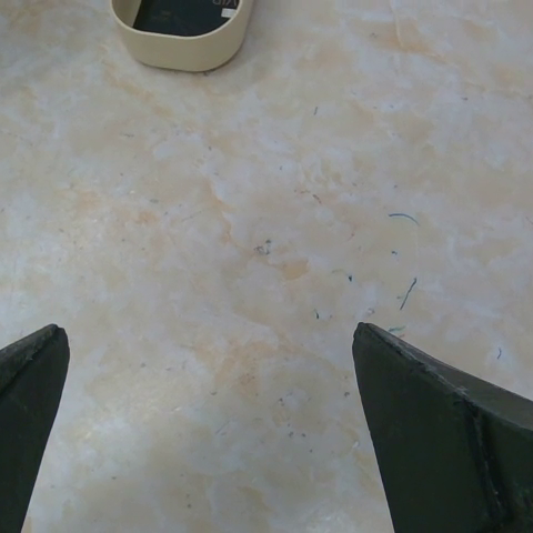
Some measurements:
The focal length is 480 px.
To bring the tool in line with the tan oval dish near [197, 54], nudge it left.
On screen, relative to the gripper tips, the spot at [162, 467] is lower.
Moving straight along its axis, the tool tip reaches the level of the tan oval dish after 273 millimetres.
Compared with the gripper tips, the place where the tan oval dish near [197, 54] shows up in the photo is higher.
